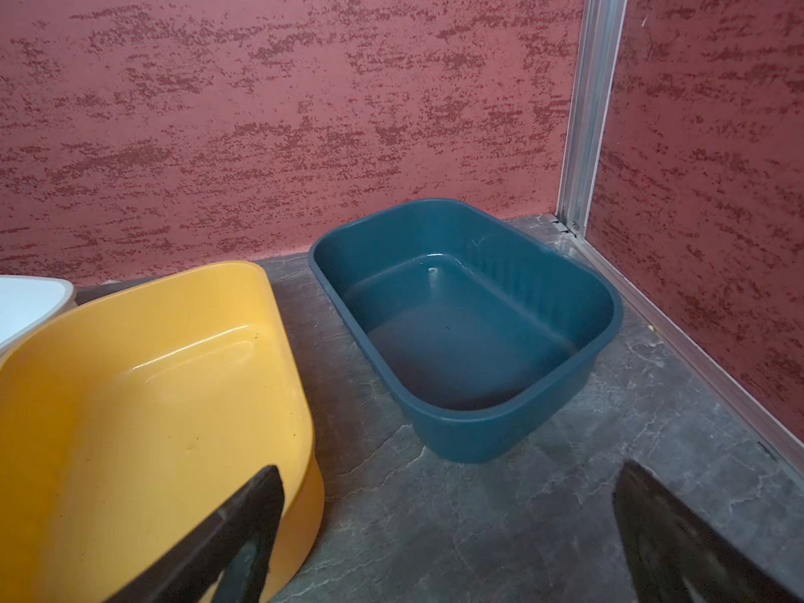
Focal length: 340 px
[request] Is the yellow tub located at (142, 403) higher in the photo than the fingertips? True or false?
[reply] True
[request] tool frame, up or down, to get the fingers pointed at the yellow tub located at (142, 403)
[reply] Down
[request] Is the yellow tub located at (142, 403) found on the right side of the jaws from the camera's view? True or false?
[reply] False
